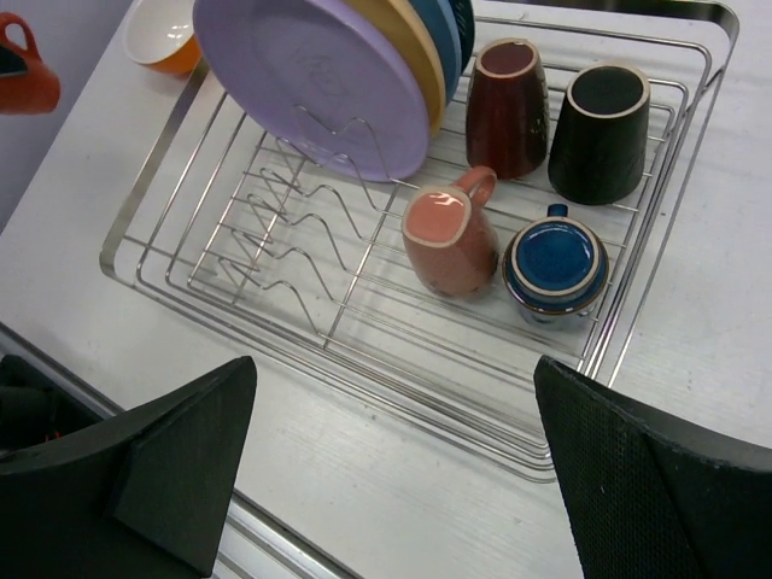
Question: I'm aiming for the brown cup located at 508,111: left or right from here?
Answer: right

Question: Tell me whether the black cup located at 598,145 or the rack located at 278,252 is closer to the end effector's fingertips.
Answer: the black cup

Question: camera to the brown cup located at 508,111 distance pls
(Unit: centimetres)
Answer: 32.8 cm

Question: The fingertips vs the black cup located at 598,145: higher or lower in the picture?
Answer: lower

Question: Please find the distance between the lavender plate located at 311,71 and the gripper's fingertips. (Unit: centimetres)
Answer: 29.9 cm

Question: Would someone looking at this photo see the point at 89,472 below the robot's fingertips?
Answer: yes

